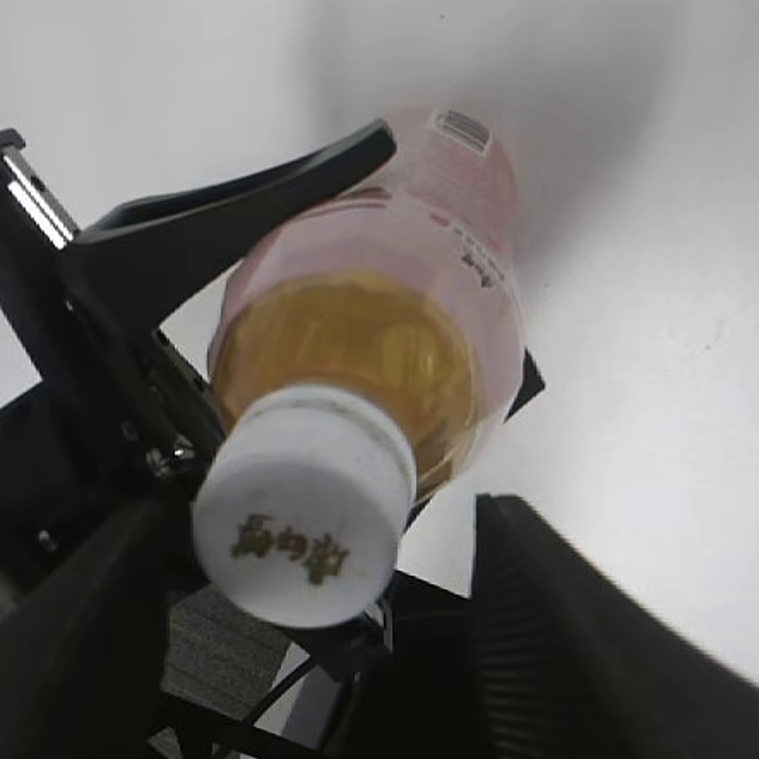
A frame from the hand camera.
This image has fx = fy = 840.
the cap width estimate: 1 inch
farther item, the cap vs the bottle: the bottle
